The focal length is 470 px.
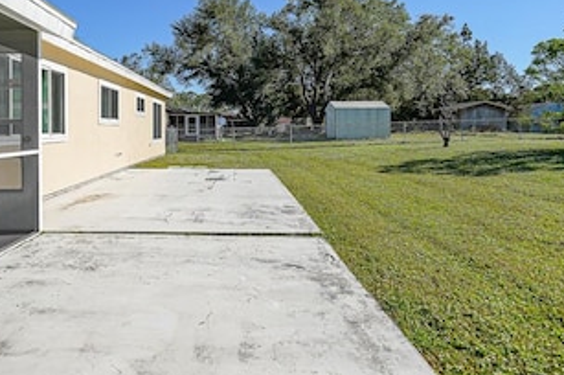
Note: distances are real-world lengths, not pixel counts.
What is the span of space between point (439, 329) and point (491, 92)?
60281mm

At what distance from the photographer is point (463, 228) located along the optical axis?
20.0 feet

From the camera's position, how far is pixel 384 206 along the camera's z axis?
24.7 feet

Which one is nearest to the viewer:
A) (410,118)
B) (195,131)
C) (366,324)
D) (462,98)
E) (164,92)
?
(366,324)

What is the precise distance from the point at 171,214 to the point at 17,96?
244 centimetres

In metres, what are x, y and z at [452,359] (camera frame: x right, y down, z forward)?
(0.89, 0.89, 2.74)

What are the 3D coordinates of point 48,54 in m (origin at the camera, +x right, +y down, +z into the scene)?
(-3.45, -1.97, 6.46)

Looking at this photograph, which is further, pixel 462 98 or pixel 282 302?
pixel 462 98

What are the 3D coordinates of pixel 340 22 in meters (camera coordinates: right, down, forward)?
(4.07, -11.82, 32.92)

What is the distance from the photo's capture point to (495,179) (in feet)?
35.5

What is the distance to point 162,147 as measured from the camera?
18498mm

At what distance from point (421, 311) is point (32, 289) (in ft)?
9.09

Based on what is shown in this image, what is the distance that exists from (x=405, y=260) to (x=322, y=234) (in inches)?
41.5

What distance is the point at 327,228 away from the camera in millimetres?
5851

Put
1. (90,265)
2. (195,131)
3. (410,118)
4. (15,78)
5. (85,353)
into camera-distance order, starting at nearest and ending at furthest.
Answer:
(85,353), (90,265), (15,78), (195,131), (410,118)

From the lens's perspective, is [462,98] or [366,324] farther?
[462,98]

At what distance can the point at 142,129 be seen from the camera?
1466 cm

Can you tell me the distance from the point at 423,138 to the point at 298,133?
783 centimetres

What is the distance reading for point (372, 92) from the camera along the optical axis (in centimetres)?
3635

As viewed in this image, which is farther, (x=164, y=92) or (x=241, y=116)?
(x=241, y=116)

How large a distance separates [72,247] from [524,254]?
4.43 meters

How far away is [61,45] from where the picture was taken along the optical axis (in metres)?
6.69

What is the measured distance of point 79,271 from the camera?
3.84 metres
